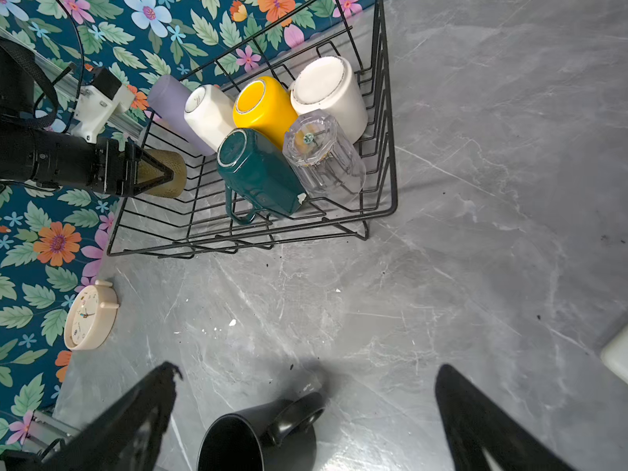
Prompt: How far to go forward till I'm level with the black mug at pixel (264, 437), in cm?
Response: 7.0 centimeters

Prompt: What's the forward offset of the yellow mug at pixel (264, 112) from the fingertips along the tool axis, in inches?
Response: 11.8 inches

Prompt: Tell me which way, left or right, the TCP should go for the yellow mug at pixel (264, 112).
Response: left

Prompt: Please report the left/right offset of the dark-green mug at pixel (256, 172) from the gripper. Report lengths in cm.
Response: left 4.8 centimeters

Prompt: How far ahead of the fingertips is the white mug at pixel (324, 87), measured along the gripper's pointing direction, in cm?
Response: 28.8 centimeters

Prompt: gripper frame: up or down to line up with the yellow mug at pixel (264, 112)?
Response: up

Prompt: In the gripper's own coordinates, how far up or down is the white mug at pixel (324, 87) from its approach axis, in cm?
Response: up 8.5 centimeters

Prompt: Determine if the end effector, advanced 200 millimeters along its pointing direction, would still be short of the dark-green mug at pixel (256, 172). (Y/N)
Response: Y

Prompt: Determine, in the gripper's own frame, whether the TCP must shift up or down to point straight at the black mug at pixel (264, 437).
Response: down

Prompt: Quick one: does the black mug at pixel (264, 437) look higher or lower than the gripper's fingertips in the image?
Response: lower

